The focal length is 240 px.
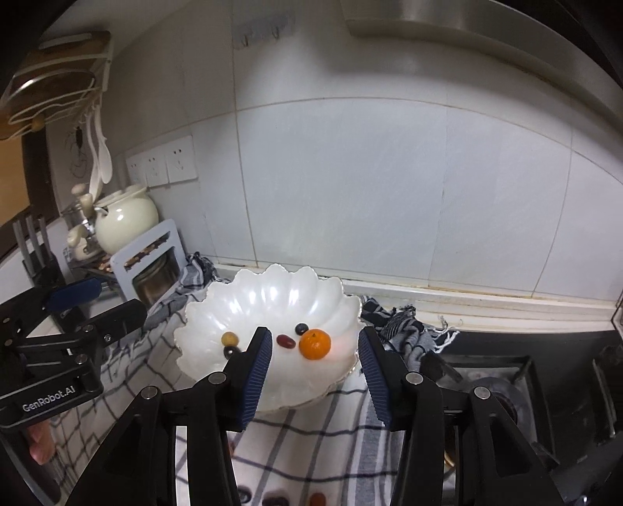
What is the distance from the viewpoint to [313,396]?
255 mm

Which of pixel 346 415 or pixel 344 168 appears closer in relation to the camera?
pixel 346 415

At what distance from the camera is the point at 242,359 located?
90mm

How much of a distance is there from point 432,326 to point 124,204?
0.62 metres

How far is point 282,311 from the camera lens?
424mm

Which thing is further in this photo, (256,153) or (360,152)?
(256,153)

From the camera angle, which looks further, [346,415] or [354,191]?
[354,191]

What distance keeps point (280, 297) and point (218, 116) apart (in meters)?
0.35

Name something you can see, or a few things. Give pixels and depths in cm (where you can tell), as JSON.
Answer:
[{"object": "gas stove", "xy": [506, 389]}, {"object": "white scalloped bowl", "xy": [203, 311], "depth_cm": 36.8}]

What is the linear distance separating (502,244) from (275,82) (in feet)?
1.51

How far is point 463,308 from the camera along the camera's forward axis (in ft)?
1.29

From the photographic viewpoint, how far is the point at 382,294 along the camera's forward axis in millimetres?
426

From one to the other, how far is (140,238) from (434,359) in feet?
1.72

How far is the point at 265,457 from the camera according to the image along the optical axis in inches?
8.46

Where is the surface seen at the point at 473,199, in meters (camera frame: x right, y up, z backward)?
(0.247, 0.106, -0.304)

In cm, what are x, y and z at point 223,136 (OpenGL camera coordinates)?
(-16.1, 23.1, -35.6)

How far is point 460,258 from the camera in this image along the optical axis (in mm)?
361

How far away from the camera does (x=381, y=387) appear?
7.8cm
